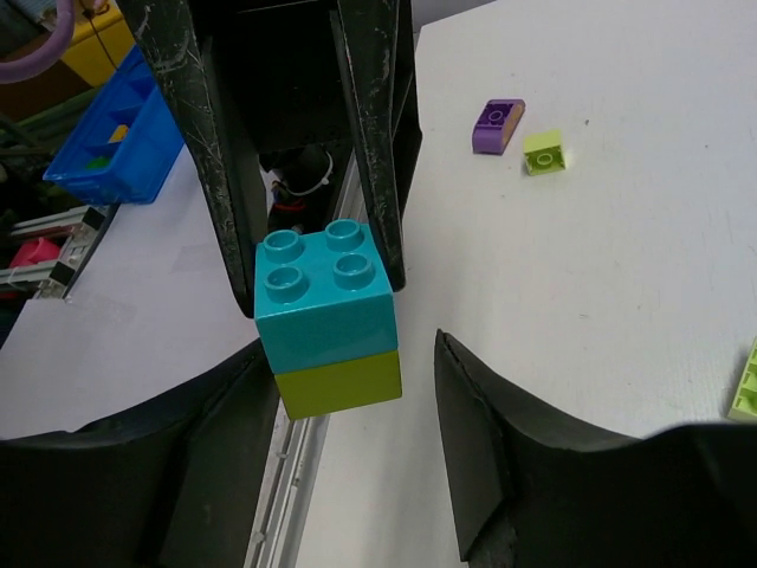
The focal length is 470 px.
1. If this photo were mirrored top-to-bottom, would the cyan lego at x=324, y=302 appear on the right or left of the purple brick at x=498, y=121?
Left.
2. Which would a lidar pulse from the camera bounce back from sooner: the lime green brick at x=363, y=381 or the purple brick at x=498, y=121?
The lime green brick.
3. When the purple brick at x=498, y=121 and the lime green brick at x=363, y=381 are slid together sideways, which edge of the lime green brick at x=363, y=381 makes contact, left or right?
Right.
